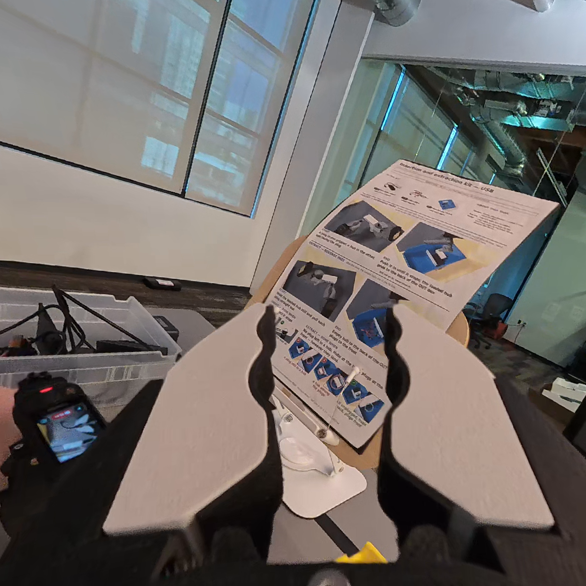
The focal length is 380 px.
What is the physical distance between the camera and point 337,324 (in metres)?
0.527

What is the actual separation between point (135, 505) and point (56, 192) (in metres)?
3.189

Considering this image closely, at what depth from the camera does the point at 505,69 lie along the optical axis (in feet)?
8.772

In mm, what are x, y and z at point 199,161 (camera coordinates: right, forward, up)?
(-730, 3384, 1059)

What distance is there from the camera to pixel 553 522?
0.178 ft

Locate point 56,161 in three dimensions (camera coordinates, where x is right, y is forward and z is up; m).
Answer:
(-1.482, 2.744, 0.816)

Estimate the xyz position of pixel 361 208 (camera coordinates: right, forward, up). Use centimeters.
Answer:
(11.6, 61.7, 13.0)

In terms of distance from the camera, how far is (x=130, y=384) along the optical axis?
23.78 inches

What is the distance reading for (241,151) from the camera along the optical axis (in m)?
3.590

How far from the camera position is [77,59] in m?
2.687

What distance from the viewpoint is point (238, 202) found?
12.296ft

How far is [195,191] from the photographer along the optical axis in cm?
346.0

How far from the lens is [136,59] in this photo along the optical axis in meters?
2.873
